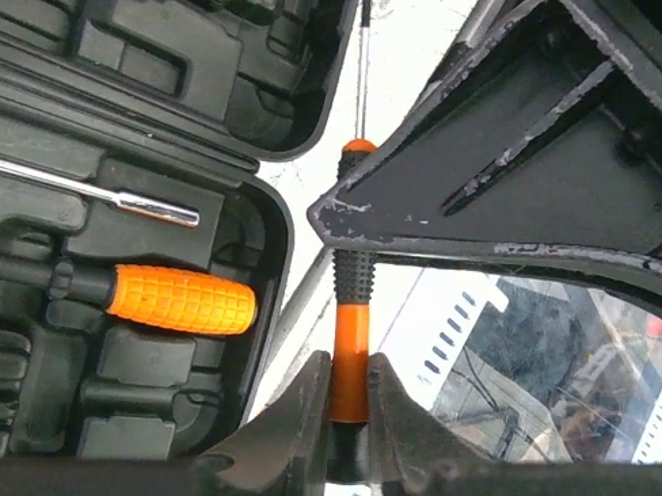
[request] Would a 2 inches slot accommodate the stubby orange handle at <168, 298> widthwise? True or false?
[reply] True.
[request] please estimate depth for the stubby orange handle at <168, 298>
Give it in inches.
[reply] I'd estimate 8.6 inches.
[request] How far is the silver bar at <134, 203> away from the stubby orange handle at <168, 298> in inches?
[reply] Straight line: 1.6 inches.
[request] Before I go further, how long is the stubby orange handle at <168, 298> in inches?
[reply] That's around 2.4 inches.
